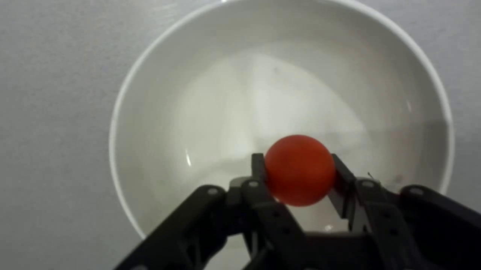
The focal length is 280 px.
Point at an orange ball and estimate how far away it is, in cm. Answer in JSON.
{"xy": [300, 170], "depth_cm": 14.6}
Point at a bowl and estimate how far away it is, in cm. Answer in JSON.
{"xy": [210, 109], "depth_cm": 20.1}
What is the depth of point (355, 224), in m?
0.12
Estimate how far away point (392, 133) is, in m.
0.17
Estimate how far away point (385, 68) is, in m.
0.15
